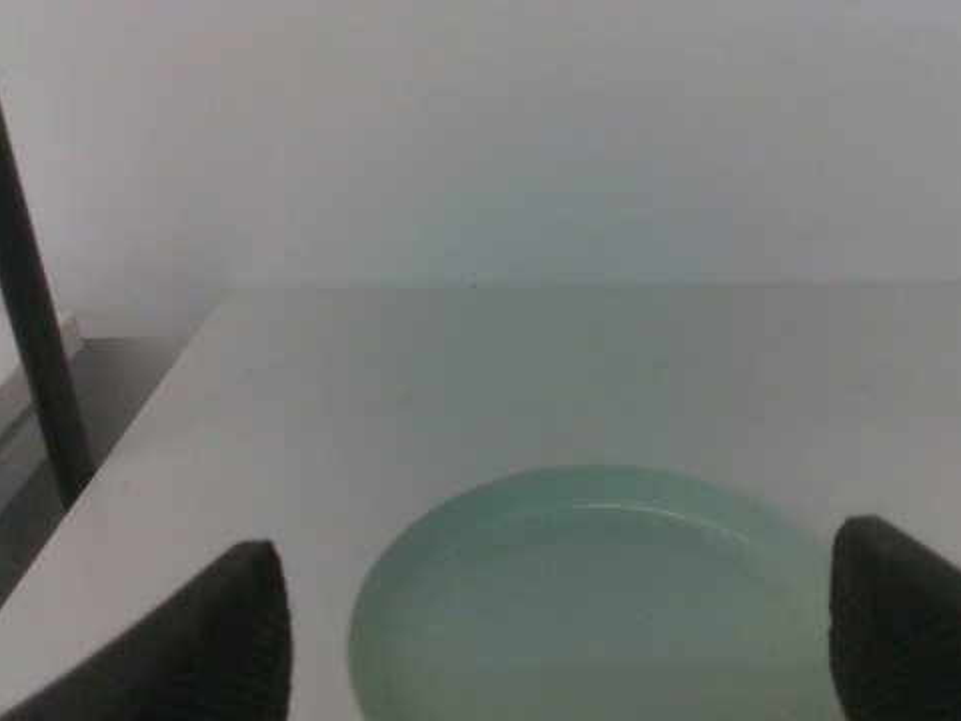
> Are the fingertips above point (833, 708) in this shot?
Yes.
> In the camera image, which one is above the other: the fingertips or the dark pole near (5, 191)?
The dark pole near (5, 191) appears above the fingertips in the camera image.
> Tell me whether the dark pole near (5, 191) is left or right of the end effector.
Hmm, left.
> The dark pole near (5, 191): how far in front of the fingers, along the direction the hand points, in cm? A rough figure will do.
28cm more.
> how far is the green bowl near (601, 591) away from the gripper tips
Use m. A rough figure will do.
Close to 0.25m.
